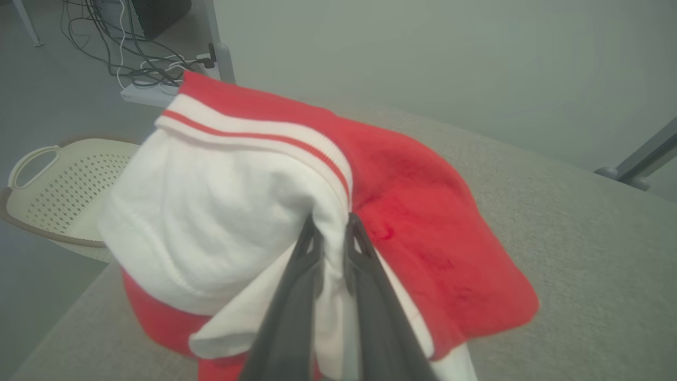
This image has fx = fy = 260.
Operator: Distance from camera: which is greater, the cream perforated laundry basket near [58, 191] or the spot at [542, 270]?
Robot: cream perforated laundry basket near [58, 191]
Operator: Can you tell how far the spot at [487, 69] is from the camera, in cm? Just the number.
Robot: 48.7
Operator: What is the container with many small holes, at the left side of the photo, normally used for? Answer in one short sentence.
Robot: It is normally used for holding or carrying things such as laundry.
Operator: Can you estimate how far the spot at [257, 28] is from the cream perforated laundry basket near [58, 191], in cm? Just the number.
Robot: 56.8
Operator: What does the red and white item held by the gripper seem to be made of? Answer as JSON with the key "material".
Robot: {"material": "fabric"}
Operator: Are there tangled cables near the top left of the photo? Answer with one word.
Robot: Yes
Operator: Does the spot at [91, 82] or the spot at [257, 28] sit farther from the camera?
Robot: spot at [91, 82]
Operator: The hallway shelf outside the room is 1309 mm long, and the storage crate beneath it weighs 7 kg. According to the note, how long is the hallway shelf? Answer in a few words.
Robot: 1309 mm
